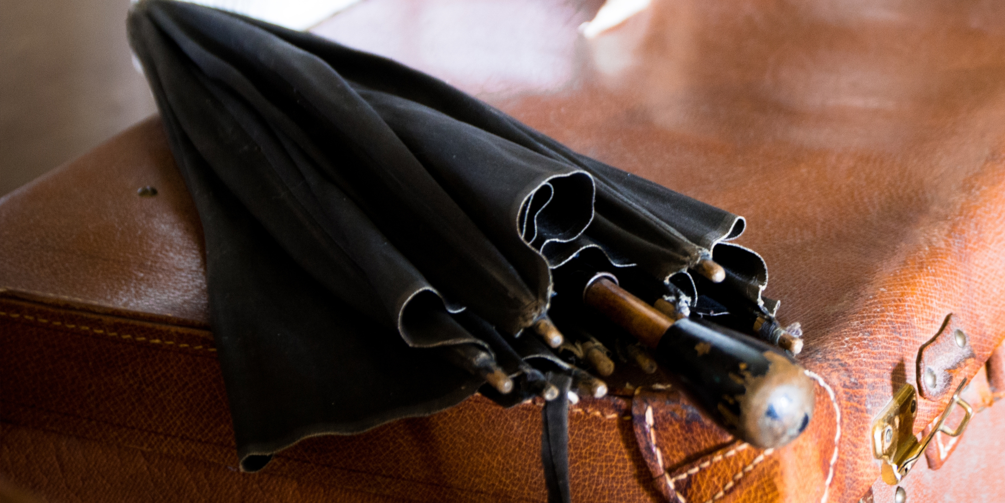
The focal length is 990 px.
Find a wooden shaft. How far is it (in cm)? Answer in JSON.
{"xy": [627, 311], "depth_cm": 44.0}
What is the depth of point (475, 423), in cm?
48.8
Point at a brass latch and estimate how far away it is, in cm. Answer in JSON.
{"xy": [903, 433], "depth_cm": 52.1}
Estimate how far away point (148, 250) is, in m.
0.625
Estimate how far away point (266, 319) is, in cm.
52.6
